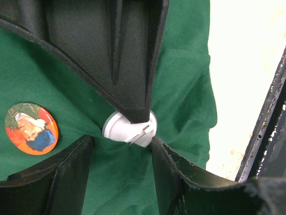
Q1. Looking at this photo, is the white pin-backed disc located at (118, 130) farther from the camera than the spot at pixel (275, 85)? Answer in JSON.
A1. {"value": false}

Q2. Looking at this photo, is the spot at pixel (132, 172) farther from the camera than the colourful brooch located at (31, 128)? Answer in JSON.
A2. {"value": true}

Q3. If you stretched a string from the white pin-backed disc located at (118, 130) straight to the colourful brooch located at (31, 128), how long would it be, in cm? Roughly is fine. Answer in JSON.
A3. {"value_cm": 7}

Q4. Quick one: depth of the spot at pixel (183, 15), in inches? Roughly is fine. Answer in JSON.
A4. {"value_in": 7}

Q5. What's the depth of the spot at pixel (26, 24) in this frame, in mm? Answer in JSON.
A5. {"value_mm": 81}

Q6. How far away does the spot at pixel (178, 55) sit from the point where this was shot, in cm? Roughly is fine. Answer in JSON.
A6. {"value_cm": 17}

